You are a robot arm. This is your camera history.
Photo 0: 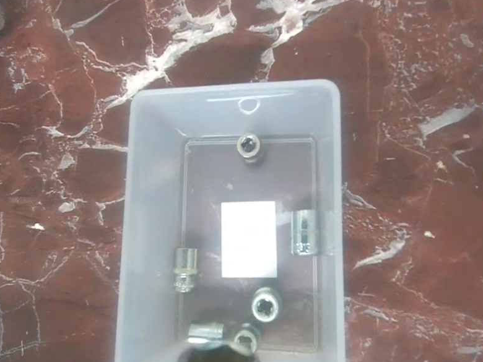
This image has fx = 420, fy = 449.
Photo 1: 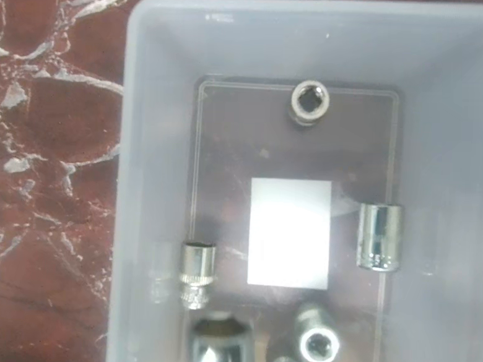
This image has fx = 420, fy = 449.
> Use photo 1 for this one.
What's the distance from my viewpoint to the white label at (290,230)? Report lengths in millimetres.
189 mm, roughly.
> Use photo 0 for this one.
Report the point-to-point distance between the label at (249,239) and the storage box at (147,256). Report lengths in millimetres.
My estimate is 70 mm.
